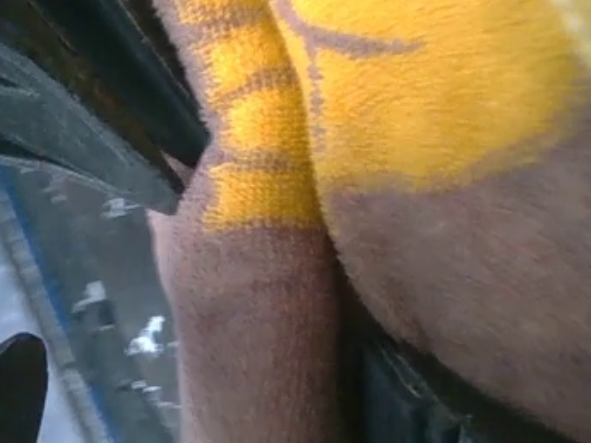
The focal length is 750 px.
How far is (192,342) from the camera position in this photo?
0.452 feet

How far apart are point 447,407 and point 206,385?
50mm

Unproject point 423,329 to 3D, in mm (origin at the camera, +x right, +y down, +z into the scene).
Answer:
(20, 17, 118)

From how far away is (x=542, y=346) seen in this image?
10.2 centimetres

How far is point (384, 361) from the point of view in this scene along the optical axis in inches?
4.91

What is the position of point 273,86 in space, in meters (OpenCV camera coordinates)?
(-0.004, -0.024, 0.132)

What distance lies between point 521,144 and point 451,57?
0.016 metres

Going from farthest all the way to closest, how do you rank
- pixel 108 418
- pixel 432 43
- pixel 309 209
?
pixel 108 418 > pixel 309 209 > pixel 432 43

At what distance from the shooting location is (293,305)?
0.425ft

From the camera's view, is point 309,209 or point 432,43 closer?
point 432,43

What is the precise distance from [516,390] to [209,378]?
0.178 feet

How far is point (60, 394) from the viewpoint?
1.355 feet

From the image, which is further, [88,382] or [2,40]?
[88,382]

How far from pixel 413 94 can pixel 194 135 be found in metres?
0.050

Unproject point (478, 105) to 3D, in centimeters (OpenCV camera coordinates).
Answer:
(2.4, -1.6, 10.3)

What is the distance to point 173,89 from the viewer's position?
0.469 ft

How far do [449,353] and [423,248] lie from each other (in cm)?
1.7

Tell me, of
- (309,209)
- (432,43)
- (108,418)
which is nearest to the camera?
(432,43)

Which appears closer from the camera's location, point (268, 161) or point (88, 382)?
point (268, 161)

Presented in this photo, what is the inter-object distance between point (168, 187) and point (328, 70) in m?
0.040

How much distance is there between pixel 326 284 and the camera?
0.429 ft

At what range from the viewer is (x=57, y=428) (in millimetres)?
448

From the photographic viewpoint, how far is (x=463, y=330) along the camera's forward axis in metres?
0.111
